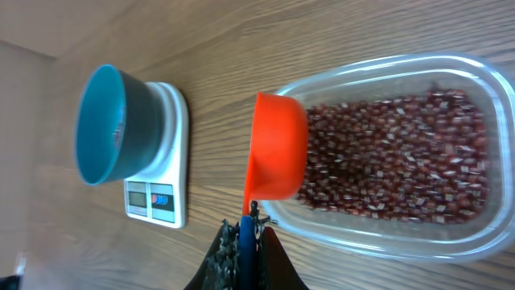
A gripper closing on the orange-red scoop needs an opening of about 0.03m.
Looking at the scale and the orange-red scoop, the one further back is the scale.
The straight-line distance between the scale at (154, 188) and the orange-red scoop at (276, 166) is 0.32m.
